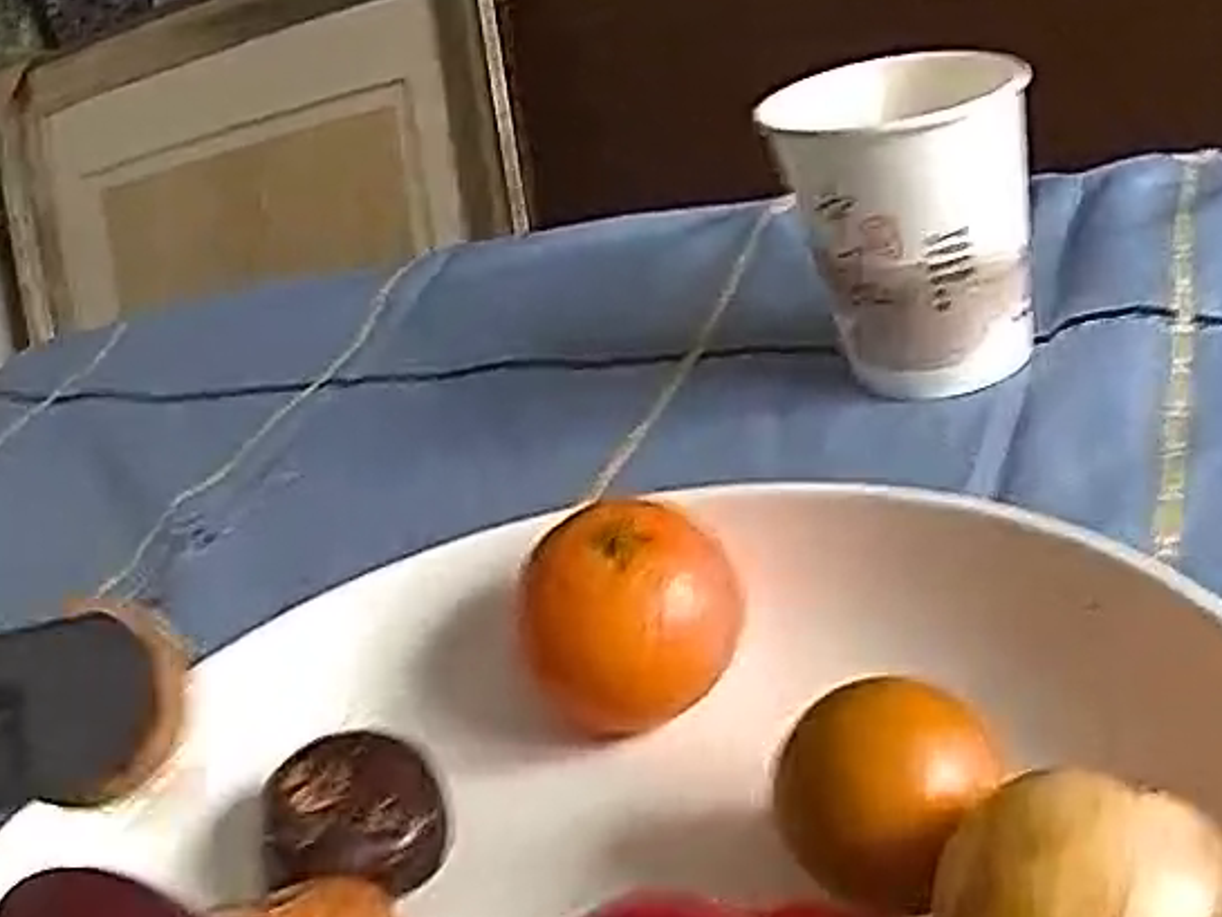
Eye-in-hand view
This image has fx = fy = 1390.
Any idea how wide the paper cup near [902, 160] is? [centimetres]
6.1 centimetres
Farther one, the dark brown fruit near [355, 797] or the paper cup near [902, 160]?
The paper cup
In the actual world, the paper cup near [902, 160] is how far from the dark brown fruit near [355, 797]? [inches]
8.2 inches
